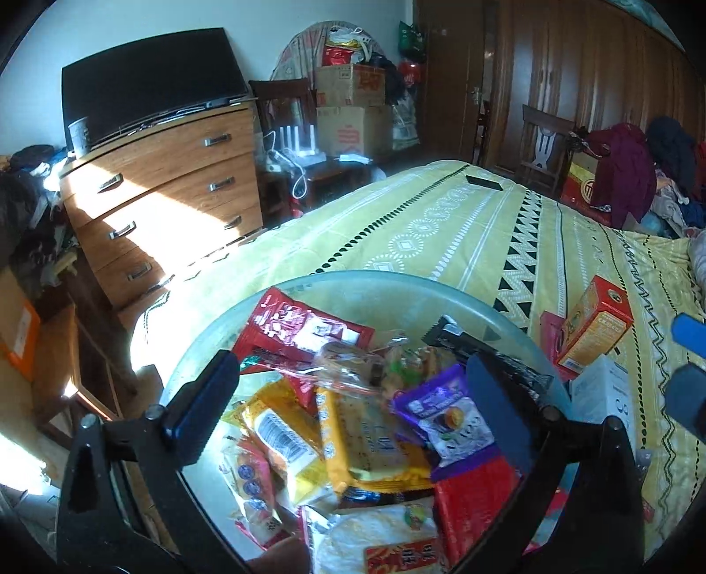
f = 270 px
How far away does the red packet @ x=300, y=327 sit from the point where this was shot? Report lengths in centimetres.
About 23.0 cm.

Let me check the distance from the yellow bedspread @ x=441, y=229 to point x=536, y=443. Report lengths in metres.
About 0.619 m.

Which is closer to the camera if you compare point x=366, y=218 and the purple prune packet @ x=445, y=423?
The purple prune packet @ x=445, y=423.

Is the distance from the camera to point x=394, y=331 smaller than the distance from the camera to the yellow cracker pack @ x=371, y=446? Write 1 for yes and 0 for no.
0

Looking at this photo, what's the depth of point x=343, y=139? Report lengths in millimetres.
About 1421 mm.

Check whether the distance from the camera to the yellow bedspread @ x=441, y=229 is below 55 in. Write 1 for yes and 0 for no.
1

